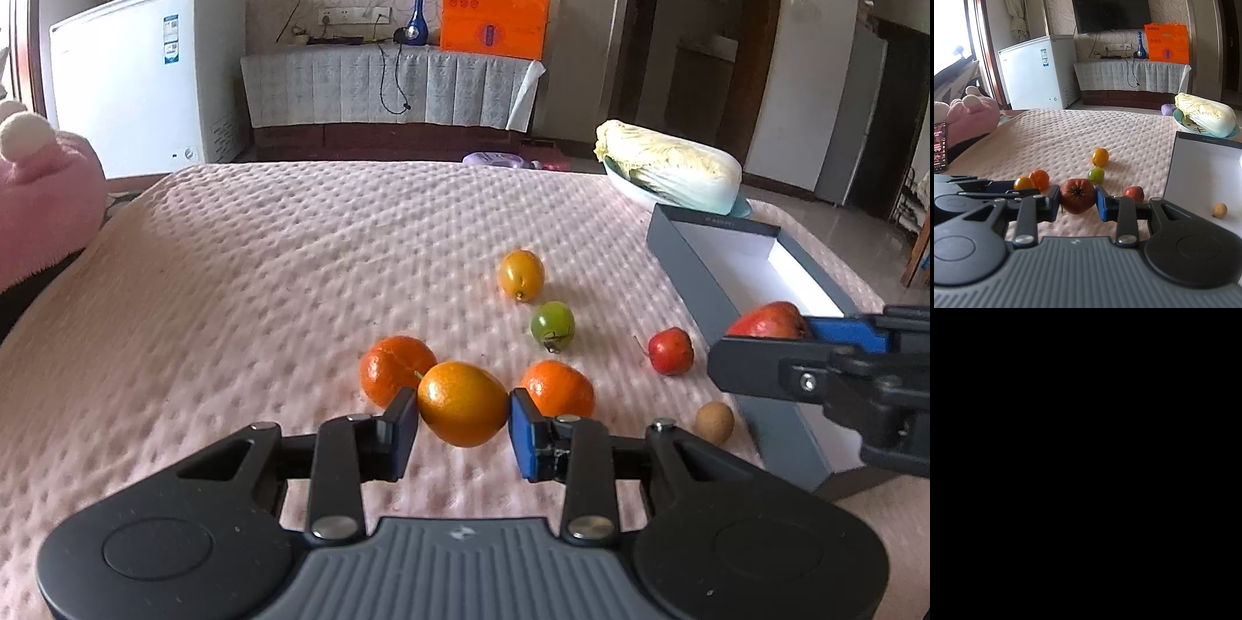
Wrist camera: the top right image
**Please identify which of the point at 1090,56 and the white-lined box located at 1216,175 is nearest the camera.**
The white-lined box located at 1216,175

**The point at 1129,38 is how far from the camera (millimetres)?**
1704 millimetres

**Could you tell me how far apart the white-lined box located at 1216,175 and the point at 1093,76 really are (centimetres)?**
175.6 centimetres

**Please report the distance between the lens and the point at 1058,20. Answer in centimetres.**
185.2 centimetres

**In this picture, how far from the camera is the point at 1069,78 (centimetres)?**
191.3 centimetres

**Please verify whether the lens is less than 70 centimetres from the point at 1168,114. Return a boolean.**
False

